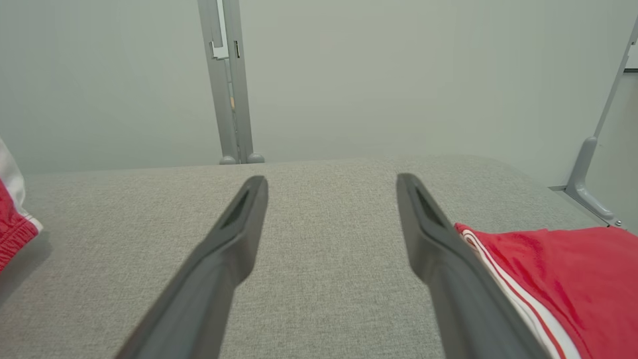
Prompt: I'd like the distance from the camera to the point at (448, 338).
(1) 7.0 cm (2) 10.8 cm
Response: 1

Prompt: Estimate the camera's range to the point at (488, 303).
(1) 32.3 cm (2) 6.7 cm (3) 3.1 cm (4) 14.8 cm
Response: 2

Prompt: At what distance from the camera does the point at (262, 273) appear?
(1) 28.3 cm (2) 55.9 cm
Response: 1

